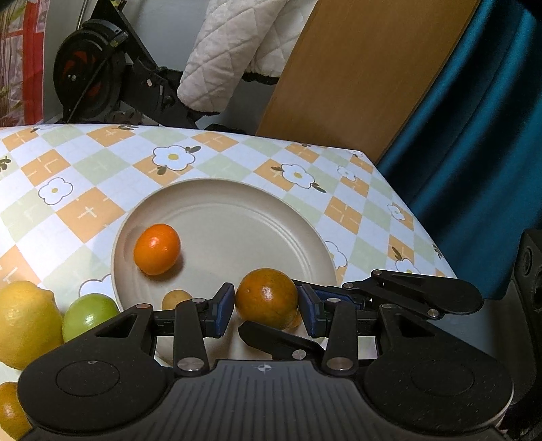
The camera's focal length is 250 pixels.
- Does the gap between the lens and the surface at (188,150) exceed 700 mm?
- no
- Could you estimate how far the surface at (311,26) is from the camera in millimetres?
- 395 mm
- Tell me how far into the scene the surface at (184,193) sits, measured from the camera. In millimetres, please.
- 240 mm
- What's the z-distance of the surface at (127,168) from the camera in millimetres?
- 261 mm
- From the camera's viewpoint, is the surface at (326,267) closer in than the surface at (345,309)?
- no
